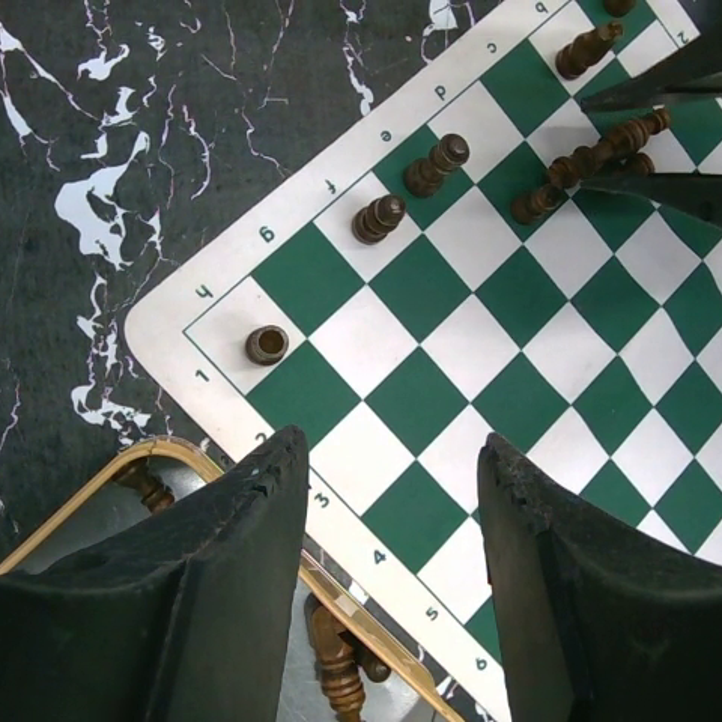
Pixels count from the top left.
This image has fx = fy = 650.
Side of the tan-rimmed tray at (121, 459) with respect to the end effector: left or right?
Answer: Left, no doubt.
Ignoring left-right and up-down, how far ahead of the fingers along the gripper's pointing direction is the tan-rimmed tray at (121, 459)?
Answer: Something like 0.032 m.
